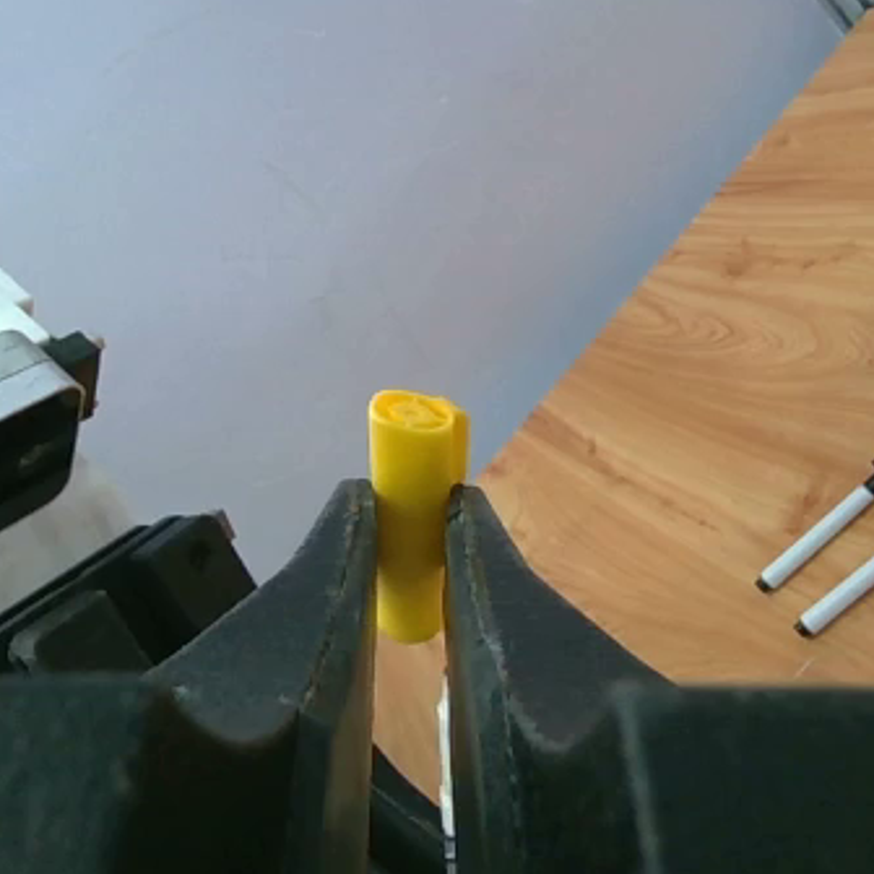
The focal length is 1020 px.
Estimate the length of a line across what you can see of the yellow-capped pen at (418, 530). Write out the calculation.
Real size ≈ 3.7 cm
Edges: (418, 394), (418, 641)
Apparent size = 641 - 394 = 247 px
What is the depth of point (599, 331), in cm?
83.1
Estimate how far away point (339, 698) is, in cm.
8.0
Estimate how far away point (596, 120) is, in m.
0.852
